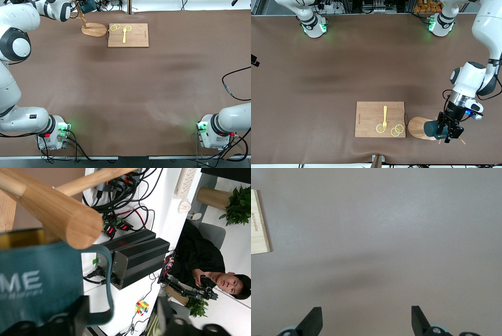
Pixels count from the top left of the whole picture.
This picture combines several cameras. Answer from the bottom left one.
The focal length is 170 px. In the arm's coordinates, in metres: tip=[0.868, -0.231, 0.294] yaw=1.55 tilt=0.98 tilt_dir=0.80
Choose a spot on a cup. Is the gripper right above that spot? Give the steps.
Cup: pixel (30, 283)
Going straight down, the gripper lands at: (13, 212)
Error right in the picture ≈ -0.051 m (measured parallel to the ground, though from here the point appears right of the landing spot)
Error up in the picture ≈ 0.069 m (measured parallel to the ground, though from here the point appears below the landing spot)
Picture right, in the arm's axes = (cos(yaw), sin(yaw)) = (cos(1.55), sin(1.55)) = (0.021, 1.000)
Picture up, in the arm's axes = (-sin(yaw), cos(yaw)) = (-1.000, 0.021)
Move = error right · picture right + error up · picture up = -0.051 · (0.021, 1.000) + 0.069 · (-1.000, 0.021) = (-0.070, -0.050) m
Goal = tip + move = (0.868, -0.231) + (-0.070, -0.050) = (0.798, -0.281) m
Distance to move = √((-0.070)² + (-0.050)²) = 0.086 m
Lined up (within 0.02 m)? 0.086 ≥ 0.02, so no
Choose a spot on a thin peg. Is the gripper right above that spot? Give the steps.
Thin peg: pixel (102, 175)
Going straight down, the gripper lands at: (13, 212)
Error right in the picture ≈ 0.032 m
Error up in the picture ≈ 0.108 m
Picture right, in the arm's axes = (cos(yaw), sin(yaw)) = (cos(1.55), sin(1.55)) = (0.021, 1.000)
Picture up, in the arm's axes = (-sin(yaw), cos(yaw)) = (-1.000, 0.021)
Move = error right · picture right + error up · picture up = 0.032 · (0.021, 1.000) + 0.108 · (-1.000, 0.021) = (-0.107, 0.034) m
Goal = tip + move = (0.868, -0.231) + (-0.107, 0.034) = (0.761, -0.197) m
Distance to move = √((-0.107)² + 0.034²) = 0.112 m
Lined up (within 0.02 m)? 0.112 ≥ 0.02, so no
